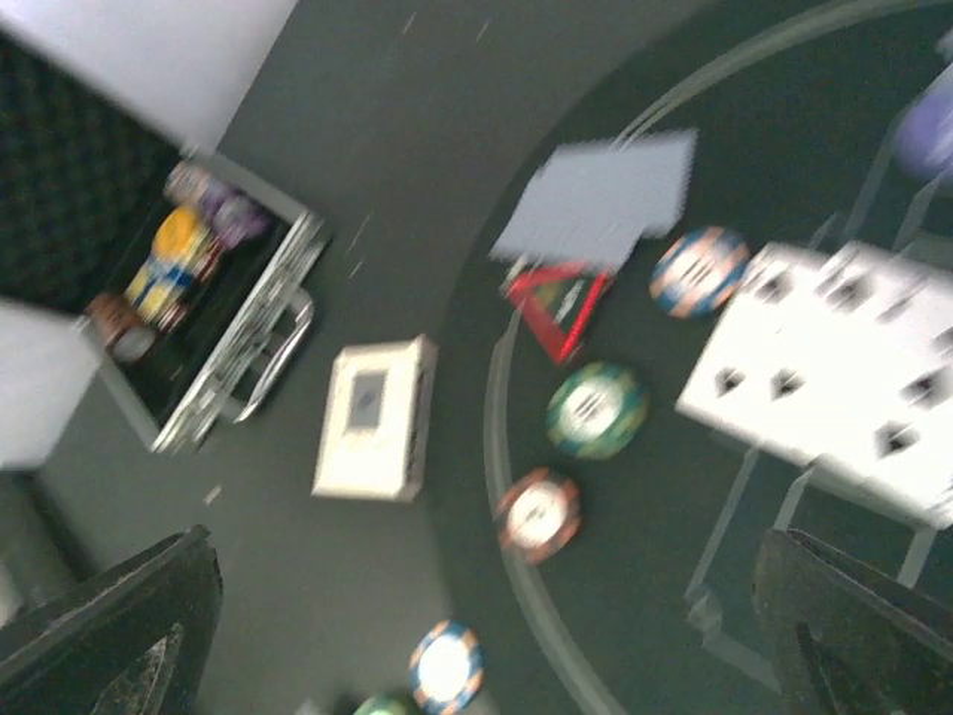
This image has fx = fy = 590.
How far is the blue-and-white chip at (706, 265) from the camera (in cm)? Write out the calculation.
True span ≈ 5.2 cm
Endpoints: (663, 309), (738, 234)
Apparent span = sqrt((738 - 663)^2 + (309 - 234)^2) = 106 px
Distance = focal length * true span / apparent span = 590 * 5.2 / 106 = 28.9 cm
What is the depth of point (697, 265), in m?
0.289
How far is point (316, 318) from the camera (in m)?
0.435
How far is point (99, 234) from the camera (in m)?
0.532
